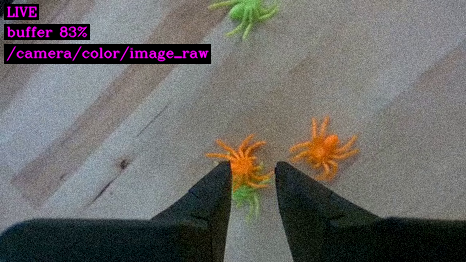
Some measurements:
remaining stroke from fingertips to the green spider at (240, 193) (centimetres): 1
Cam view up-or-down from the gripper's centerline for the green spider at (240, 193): down
